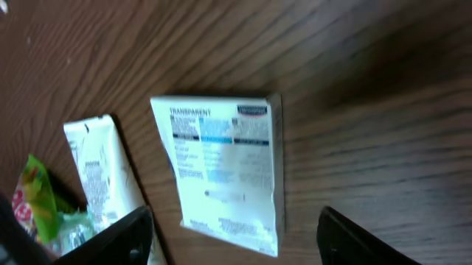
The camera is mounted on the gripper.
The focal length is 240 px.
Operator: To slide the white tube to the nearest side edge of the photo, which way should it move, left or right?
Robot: left
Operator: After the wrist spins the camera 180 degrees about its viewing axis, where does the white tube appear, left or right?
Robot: right
